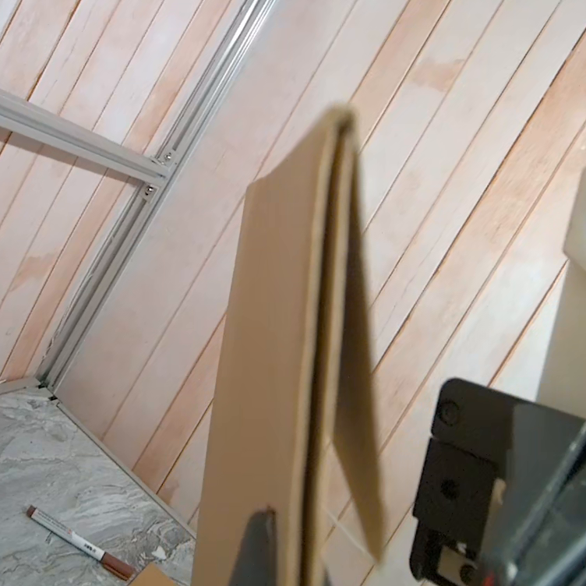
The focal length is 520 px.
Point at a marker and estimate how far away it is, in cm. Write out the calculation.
Location: (117, 566)
Opposite edges: (26, 511), (131, 576)
Size in the image = √((131 − 26)² + (576 − 511)²) = 123 px
Actual size ≈ 13.9 cm
Distance from the camera = focal length × actual size / size in the image = 520 × 13.9 / 123 = 58.8 cm
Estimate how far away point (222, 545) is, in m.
0.11
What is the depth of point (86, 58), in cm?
64.2
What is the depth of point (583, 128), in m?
0.73
